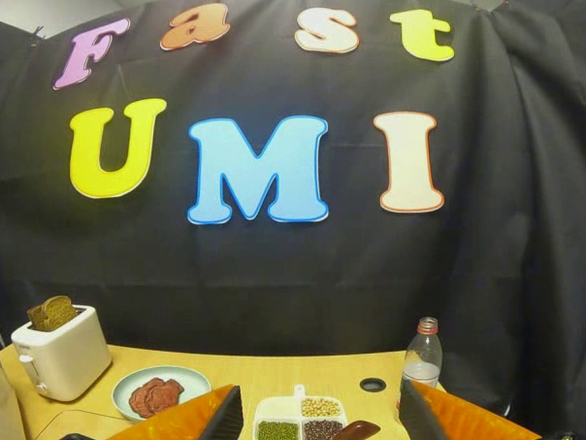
1. Taking 1000 mm as the threshold, is pixel 64,333 beyond it from the camera? (Y/N)
N
2. Checking: how far is the white toaster near 63,358 from my camera right now, in mm? Digits only.
416
3. What's the distance from my viewpoint to pixel 466,354, in mm? Digits only.
669
4. Based on this photo, what's the distance between the bottle near 422,358 and the plate near 125,393, in mm? Digits only.
563
